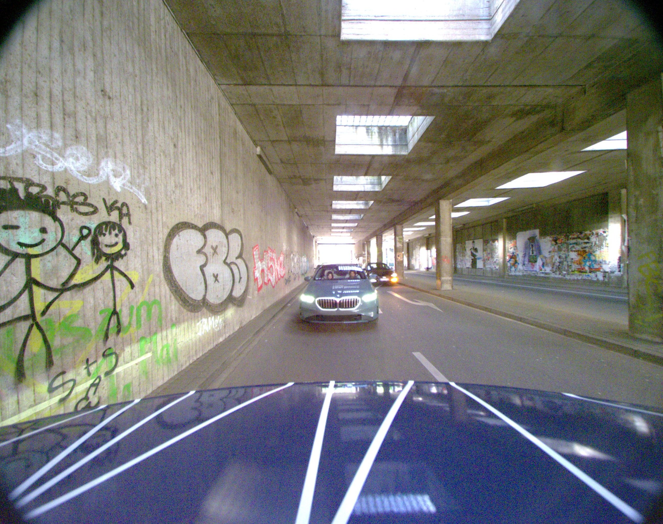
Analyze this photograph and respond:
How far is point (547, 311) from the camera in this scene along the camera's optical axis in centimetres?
704

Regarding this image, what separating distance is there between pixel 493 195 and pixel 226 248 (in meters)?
12.8

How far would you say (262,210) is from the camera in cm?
738

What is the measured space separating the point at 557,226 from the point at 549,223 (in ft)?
2.01

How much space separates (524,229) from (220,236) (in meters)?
19.2

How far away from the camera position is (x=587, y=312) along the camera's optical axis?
675 cm

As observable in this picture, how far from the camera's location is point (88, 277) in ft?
6.62

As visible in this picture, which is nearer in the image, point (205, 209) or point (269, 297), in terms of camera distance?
point (205, 209)

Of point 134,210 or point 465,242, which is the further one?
point 465,242

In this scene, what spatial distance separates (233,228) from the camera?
5.14 meters

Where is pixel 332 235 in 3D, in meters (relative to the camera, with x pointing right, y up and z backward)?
(0.03, 3.78, -29.94)

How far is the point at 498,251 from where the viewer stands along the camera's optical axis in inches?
732

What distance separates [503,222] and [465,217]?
2.67 meters

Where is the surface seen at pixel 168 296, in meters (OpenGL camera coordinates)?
(-2.17, -0.43, -3.08)

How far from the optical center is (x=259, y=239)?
23.3ft

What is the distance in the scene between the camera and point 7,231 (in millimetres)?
1565

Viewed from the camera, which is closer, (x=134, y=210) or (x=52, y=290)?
(x=52, y=290)

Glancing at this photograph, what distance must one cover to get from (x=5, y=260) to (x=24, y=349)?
0.63 metres

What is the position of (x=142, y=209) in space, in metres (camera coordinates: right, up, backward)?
(-2.18, 0.63, -2.66)

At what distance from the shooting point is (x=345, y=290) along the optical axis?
19.2 ft

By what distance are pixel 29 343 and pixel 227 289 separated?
3129 millimetres

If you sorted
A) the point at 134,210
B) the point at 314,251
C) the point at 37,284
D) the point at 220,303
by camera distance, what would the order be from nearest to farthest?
the point at 37,284 → the point at 134,210 → the point at 220,303 → the point at 314,251

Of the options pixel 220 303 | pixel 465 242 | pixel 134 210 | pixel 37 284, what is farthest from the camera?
pixel 465 242
